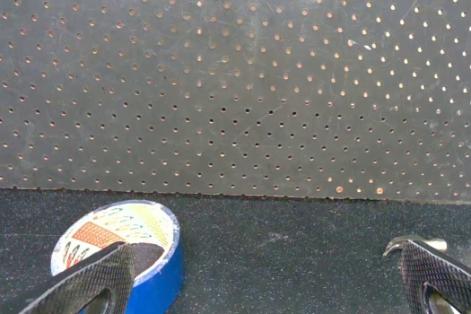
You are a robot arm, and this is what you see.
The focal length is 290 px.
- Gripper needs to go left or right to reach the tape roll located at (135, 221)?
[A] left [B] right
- A
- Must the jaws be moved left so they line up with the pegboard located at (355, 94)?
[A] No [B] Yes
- A
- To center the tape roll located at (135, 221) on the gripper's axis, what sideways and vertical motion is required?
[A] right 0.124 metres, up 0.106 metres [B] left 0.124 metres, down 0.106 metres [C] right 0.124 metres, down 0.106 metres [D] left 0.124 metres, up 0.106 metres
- B
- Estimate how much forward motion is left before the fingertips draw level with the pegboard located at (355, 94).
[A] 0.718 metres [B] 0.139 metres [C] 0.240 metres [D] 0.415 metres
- C
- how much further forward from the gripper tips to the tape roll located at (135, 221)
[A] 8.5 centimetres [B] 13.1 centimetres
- B
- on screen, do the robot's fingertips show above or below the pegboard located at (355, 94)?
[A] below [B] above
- A
